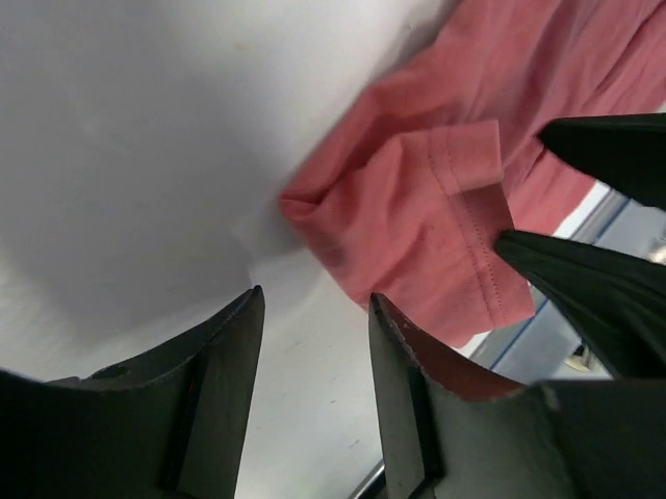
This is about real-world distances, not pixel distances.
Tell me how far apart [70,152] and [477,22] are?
0.130 metres

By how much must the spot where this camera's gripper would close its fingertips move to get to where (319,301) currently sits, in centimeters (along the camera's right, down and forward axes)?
(0.1, 0.5, 4.1)

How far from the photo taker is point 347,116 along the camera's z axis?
142mm

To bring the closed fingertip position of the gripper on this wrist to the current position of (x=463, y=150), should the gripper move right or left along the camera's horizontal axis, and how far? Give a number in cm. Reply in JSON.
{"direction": "right", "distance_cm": 5.1}

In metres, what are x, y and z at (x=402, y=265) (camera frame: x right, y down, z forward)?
(0.031, 0.006, 0.176)

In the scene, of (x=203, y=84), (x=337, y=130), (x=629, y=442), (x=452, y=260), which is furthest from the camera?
(x=452, y=260)

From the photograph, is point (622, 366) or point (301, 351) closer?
point (622, 366)

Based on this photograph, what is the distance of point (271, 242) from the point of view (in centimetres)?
15.1

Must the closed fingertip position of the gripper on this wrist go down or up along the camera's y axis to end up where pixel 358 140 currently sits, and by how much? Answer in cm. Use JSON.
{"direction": "up", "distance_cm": 5.7}

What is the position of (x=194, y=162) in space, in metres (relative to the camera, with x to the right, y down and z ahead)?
(-0.039, -0.026, 0.116)

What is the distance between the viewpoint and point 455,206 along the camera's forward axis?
0.525 feet

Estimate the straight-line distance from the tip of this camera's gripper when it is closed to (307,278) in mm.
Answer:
27

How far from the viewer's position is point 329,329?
0.207 metres

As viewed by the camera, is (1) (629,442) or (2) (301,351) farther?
(2) (301,351)

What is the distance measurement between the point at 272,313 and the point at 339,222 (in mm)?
54

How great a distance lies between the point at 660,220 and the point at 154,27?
2.901 feet

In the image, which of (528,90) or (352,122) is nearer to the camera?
(352,122)

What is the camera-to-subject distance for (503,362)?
46.6cm

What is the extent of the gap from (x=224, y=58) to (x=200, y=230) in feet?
0.168

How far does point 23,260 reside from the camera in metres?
0.101

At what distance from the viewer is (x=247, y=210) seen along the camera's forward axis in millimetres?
137

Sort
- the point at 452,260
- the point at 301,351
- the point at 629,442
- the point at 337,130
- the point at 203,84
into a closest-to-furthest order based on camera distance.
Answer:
the point at 629,442
the point at 203,84
the point at 337,130
the point at 452,260
the point at 301,351

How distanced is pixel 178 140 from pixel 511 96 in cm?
14.7

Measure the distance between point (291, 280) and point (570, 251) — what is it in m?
0.102

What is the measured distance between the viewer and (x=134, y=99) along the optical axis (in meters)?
0.098

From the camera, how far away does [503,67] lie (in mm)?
163

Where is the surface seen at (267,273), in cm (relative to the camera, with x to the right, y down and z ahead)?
(-2.5, 0.8, 15.8)
